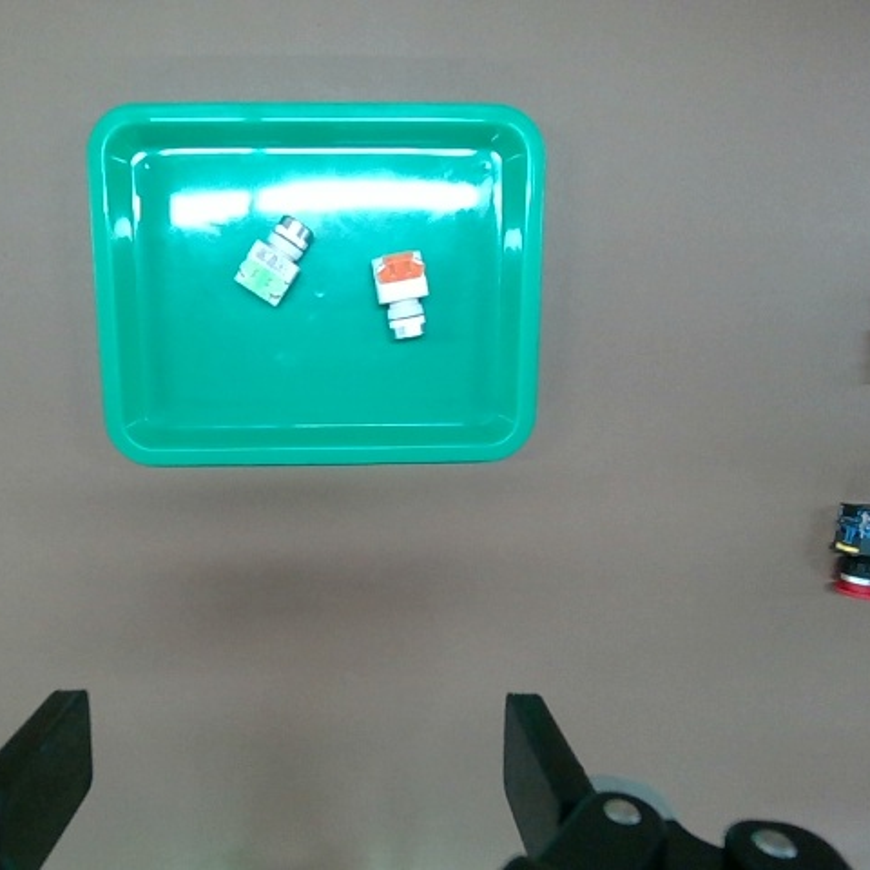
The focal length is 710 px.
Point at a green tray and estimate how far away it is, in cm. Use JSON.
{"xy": [216, 376], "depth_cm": 56.1}
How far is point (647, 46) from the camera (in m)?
0.53
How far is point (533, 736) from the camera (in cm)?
12.9
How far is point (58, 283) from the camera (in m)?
0.54
